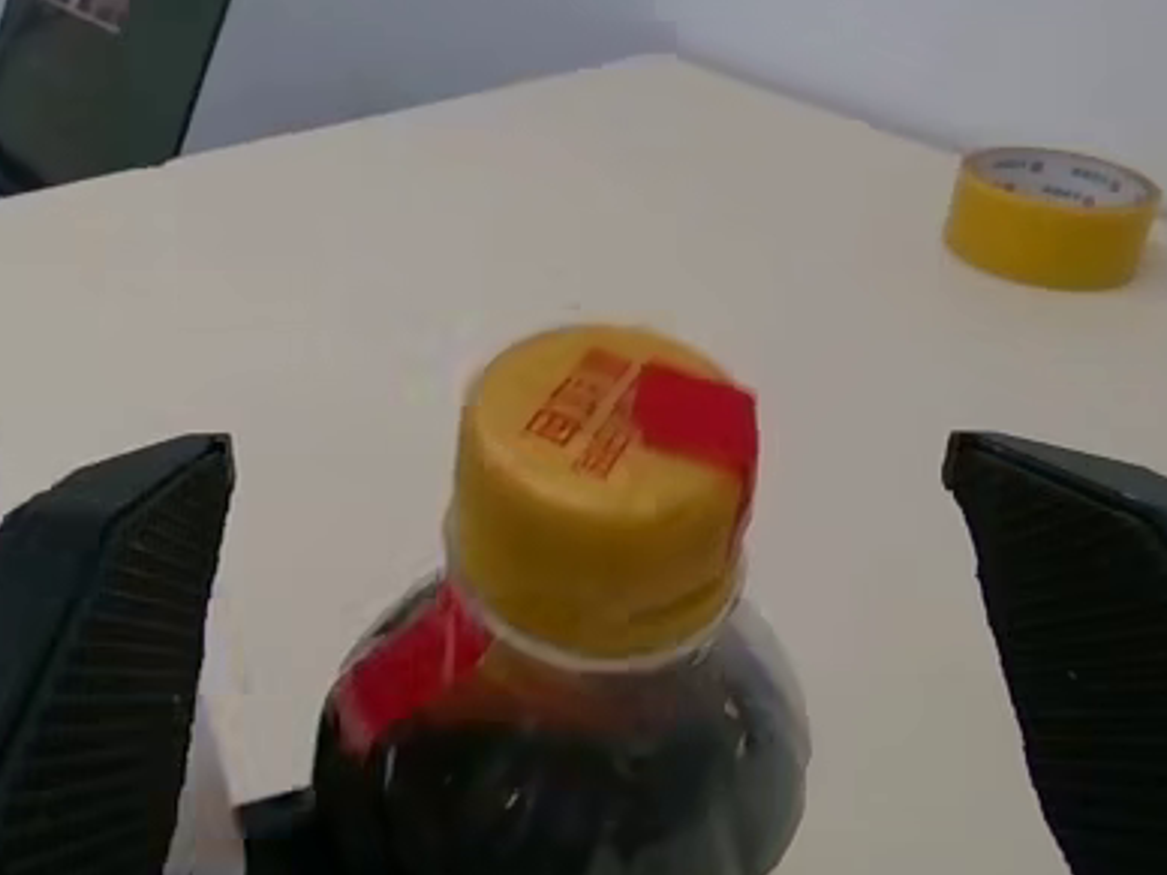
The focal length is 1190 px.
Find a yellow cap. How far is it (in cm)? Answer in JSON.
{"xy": [594, 539], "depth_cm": 10.2}
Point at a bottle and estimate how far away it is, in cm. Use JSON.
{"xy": [600, 756], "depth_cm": 12.1}
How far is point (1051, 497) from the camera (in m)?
0.088
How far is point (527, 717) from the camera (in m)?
0.121
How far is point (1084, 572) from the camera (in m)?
0.083
